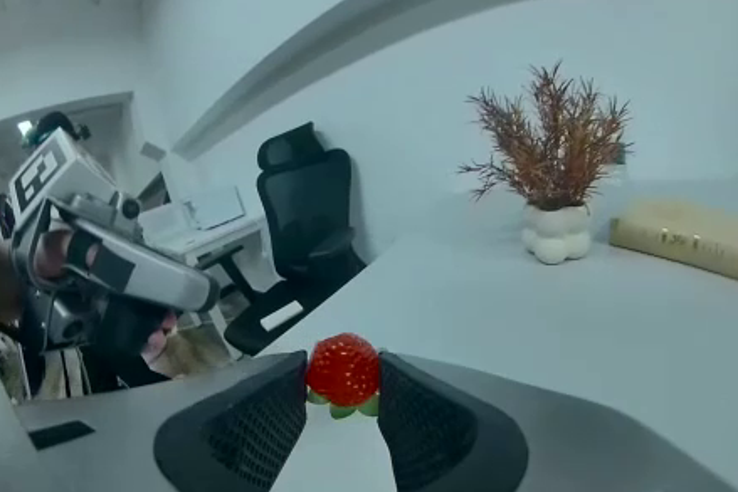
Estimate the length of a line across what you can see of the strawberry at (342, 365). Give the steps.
Real size ≈ 2.8 cm
Endpoints: (342, 334), (342, 407)
Apparent size = 407 − 334 = 73 px
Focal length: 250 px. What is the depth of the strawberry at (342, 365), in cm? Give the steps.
Depth = focal length × real size ÷ apparent size = 250 × 2.8 ÷ 73 = 9.6 cm
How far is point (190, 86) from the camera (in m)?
1.395
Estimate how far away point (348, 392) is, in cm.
8.5
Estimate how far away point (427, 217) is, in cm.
67.2
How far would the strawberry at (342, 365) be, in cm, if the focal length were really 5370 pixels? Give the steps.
Depth = focal length × real size ÷ apparent size = 5370 × 2.8 ÷ 73 = 206.0 cm
